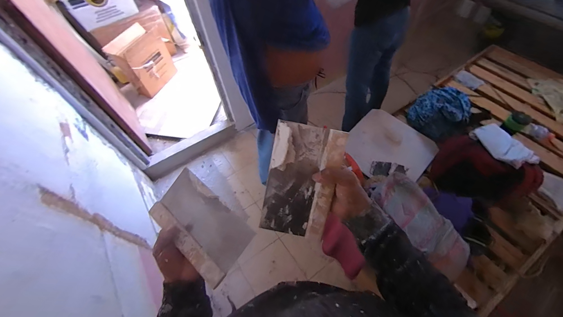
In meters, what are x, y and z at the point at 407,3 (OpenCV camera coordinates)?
(0.654, -0.805, 1.230)

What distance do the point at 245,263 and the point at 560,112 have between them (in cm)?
233.5

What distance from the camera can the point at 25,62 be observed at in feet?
3.400

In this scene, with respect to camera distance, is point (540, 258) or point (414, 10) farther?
point (414, 10)

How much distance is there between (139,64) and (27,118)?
1.717m

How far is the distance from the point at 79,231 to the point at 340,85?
239.0cm

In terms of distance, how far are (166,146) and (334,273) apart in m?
1.754

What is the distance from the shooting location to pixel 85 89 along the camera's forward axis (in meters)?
1.346

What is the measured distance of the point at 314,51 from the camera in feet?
2.833

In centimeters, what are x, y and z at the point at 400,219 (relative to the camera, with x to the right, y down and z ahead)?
(46.9, 24.2, 93.5)

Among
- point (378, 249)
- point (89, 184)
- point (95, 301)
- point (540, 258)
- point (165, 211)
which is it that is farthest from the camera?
point (540, 258)

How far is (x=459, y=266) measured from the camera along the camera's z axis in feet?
2.918

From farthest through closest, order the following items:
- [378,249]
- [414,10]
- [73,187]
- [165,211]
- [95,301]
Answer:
1. [414,10]
2. [73,187]
3. [95,301]
4. [165,211]
5. [378,249]

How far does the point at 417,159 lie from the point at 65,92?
1971 mm

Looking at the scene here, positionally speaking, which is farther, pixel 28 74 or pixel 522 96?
pixel 522 96

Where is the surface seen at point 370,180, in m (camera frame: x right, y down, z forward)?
(0.446, 0.108, 1.190)

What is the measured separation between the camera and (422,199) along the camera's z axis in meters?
0.978

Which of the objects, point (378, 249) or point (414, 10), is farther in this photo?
point (414, 10)

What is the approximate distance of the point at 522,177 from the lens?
1.052 metres

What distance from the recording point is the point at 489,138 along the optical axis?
1.146 meters

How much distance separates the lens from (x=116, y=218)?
1.101 m

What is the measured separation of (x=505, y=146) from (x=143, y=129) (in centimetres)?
270.7

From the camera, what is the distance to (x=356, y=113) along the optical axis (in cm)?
175.2
